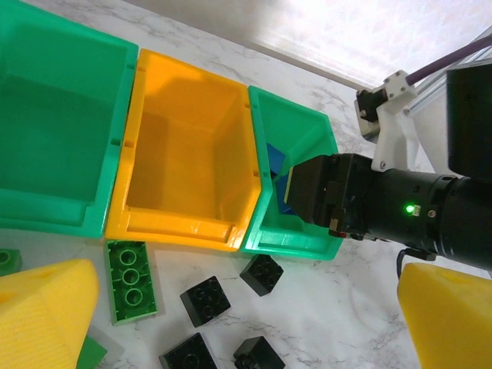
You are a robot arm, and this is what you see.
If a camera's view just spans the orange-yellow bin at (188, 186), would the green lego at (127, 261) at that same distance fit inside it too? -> yes
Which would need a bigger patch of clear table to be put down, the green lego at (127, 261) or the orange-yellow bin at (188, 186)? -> the orange-yellow bin
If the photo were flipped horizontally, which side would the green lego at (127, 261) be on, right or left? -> right
